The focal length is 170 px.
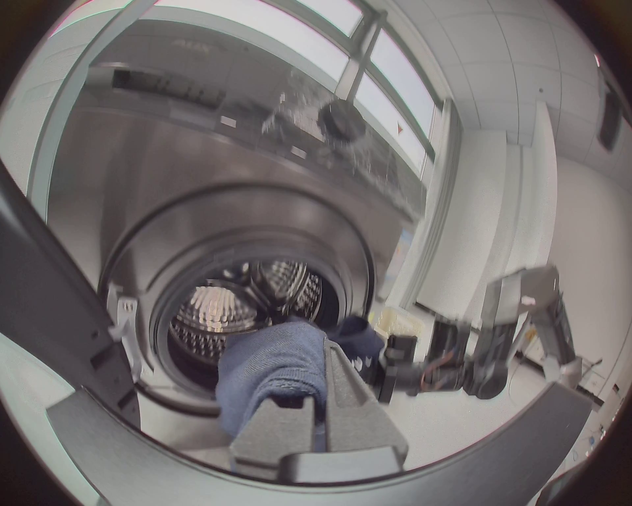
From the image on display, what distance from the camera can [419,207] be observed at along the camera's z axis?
1.080 feet

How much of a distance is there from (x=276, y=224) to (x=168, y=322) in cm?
17.3

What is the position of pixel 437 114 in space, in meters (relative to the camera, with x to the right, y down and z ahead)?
(1.592, -1.785, 1.544)

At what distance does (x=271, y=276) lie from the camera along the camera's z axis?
550 millimetres

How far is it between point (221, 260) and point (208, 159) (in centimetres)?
9.9

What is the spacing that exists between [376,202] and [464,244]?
2365 millimetres

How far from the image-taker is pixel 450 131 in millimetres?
1479

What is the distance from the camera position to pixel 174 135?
102mm

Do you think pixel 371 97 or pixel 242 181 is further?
pixel 371 97

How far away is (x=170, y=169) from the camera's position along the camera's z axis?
4.36 inches

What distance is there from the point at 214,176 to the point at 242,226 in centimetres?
5.8

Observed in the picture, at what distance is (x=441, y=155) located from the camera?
1548 mm

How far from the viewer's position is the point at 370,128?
210 millimetres

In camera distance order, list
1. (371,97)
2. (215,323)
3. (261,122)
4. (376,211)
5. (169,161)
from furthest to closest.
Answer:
(371,97)
(215,323)
(376,211)
(261,122)
(169,161)

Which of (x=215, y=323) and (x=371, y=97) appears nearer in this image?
(x=215, y=323)

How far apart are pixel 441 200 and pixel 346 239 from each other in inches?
82.86

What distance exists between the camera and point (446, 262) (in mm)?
1929

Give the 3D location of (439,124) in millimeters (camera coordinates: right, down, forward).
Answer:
(1571, -1612, 1536)

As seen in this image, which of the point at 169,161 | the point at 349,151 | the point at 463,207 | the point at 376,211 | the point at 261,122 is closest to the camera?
the point at 169,161

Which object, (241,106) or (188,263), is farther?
(188,263)

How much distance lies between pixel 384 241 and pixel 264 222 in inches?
8.65

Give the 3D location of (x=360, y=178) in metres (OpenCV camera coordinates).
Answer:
(0.061, -0.099, 0.219)

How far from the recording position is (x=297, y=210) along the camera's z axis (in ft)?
0.651
